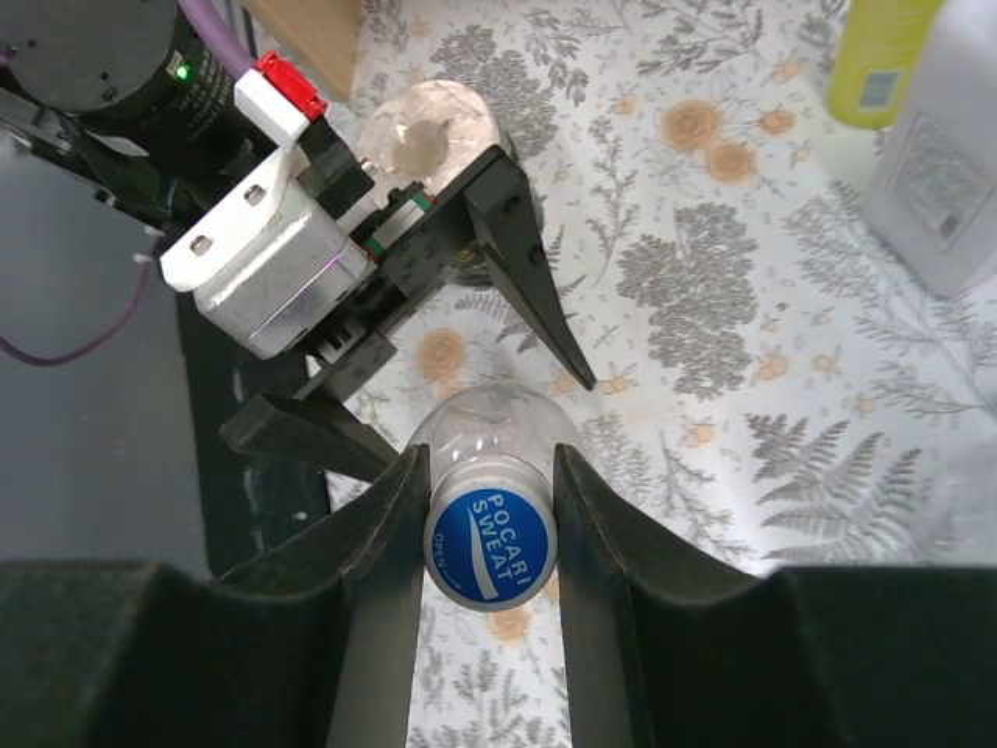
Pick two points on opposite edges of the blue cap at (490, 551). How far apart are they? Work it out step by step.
Actual size ≈ 3.2 cm
Edges: (490, 457), (490, 610)
Size in pixels = 610 − 457 = 153 px
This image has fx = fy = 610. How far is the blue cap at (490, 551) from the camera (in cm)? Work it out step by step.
Depth = focal length × actual size ÷ size in pixels = 610 × 3.2 ÷ 153 = 12.8 cm
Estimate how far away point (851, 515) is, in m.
0.335
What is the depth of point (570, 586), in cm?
11.2
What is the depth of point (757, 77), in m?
0.409
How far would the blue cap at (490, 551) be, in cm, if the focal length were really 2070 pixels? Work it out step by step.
Depth = focal length × actual size ÷ size in pixels = 2070 × 3.2 ÷ 153 = 43.3 cm
